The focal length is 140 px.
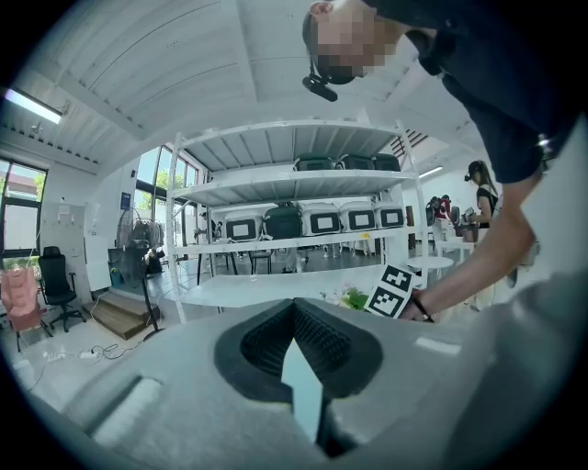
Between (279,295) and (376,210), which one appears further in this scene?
(376,210)

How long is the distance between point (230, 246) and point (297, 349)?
674 mm

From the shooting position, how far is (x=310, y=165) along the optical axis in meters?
0.976

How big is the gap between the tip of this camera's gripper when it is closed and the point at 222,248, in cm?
85.0

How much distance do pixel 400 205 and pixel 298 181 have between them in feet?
2.988

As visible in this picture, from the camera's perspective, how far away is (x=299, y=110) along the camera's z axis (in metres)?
1.455

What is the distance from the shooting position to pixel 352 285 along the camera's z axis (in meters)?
0.514

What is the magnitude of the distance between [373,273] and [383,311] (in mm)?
1181

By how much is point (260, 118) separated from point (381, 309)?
6.969ft

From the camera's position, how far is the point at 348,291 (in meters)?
0.483

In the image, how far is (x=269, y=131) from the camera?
3.056 ft

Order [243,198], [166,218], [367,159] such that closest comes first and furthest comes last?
[166,218] < [367,159] < [243,198]

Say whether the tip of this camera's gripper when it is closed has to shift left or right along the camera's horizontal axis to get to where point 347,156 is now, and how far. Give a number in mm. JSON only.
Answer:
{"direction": "right", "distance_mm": 412}

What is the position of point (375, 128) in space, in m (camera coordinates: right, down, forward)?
(0.662, -0.829, 0.856)

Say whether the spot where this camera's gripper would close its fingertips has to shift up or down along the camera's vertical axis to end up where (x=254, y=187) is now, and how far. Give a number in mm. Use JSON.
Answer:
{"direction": "up", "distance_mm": 390}

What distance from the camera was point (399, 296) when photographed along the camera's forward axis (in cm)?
18.3

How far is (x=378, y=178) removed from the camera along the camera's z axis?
0.883 meters

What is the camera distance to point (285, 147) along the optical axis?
1168mm

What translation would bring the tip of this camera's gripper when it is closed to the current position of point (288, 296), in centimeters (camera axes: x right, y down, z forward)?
(-3.3, 39.5, 79.2)

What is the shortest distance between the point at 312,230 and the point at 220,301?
32.36 inches

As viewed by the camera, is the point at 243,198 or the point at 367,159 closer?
the point at 367,159

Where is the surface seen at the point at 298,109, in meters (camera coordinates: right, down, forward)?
(0.072, -1.579, 1.448)

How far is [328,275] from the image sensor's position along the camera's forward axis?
1.256 m

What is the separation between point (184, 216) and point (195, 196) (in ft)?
18.081

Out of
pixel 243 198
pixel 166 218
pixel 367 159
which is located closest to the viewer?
pixel 166 218

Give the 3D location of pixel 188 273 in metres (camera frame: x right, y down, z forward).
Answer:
(-2.804, 1.136, 3.142)
